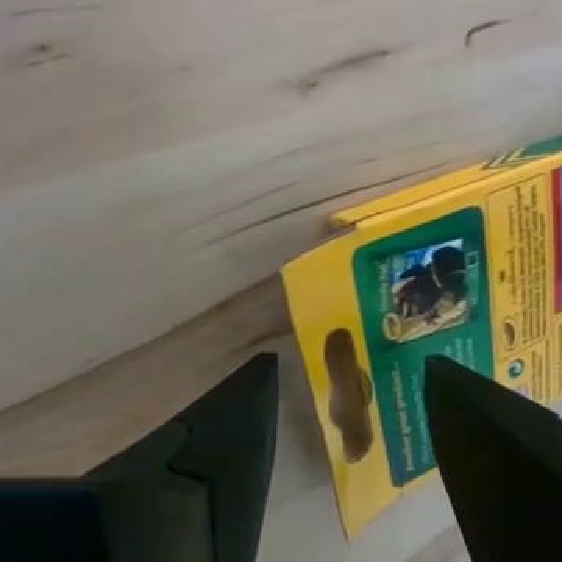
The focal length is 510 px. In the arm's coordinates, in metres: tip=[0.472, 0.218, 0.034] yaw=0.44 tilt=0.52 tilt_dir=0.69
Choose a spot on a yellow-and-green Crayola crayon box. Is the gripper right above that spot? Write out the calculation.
Yellow-and-green Crayola crayon box: at (490, 267)
Spot straight below the gripper: (352, 373)
Gap right in the picture: about 0.031 m
Gap up in the picture: about 0.022 m
Picture right, in the arm's axes = (cos(yaw), sin(yaw)) = (cos(0.44), sin(0.44)) = (0.905, 0.426)
Picture up, in the arm's axes = (-sin(yaw), cos(yaw)) = (-0.426, 0.905)
Move = gap right * picture right + gap up * picture up = 0.031 * (0.905, 0.426) + 0.022 * (-0.426, 0.905) = (0.019, 0.033) m
Goal = tip + move = (0.472, 0.218) + (0.019, 0.033) = (0.491, 0.251) m
Length of the move = sqrt(0.019^2 + 0.033^2) = 0.038 m
Lined up (within 0.02 m)? 0.038 >= 0.02, so no
